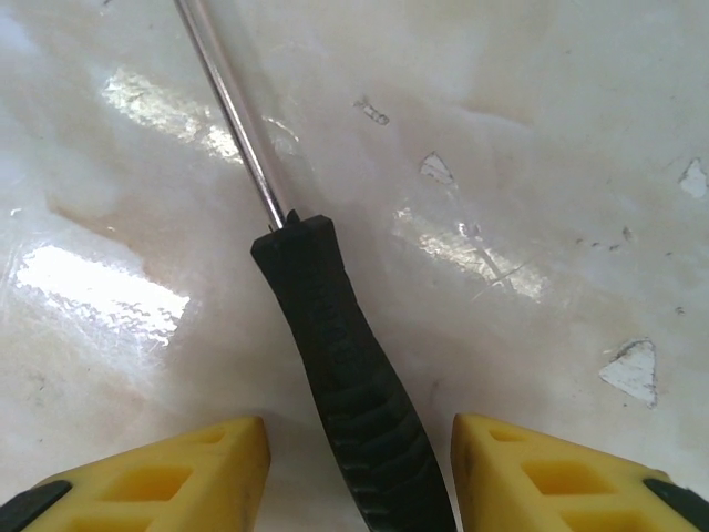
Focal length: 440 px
Depth to the point at column 197, row 328, please.
[A] 9cm
[B] 3cm
[C] 5cm
[D] 2cm
Answer: [A] 9cm
What depth does the camera see the point at column 362, row 461 at?
[A] 14cm
[B] 4cm
[C] 8cm
[D] 25cm
Answer: [C] 8cm
Quick one: depth of the point at column 63, row 208?
[A] 5cm
[B] 3cm
[C] 14cm
[D] 8cm
Answer: [D] 8cm
For this photo, is the point at column 603, row 364 or the screwdriver near column 355, row 377 closer to the camera?
[A] the screwdriver near column 355, row 377
[B] the point at column 603, row 364
Answer: [A] the screwdriver near column 355, row 377
18cm — is the point at column 447, row 59 closer than that to the camera?
[A] Yes
[B] No
Answer: [A] Yes
